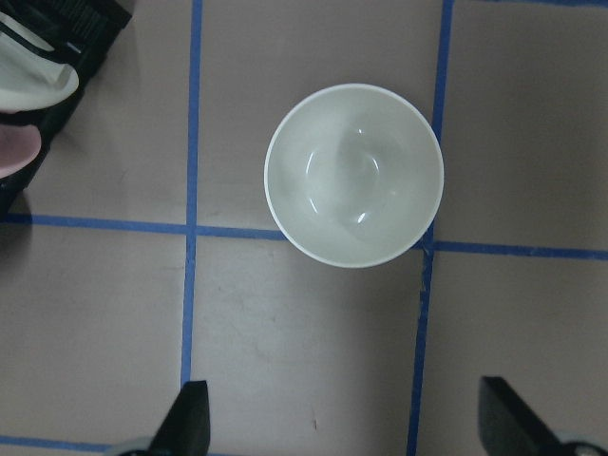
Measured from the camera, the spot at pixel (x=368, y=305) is 449 mm away.
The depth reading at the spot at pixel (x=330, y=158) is 436 mm.
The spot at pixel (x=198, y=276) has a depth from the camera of 449 mm.
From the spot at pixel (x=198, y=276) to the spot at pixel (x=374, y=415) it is 233 mm.
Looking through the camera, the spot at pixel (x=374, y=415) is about 460 mm away.
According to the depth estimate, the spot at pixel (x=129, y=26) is 425 mm from the camera.
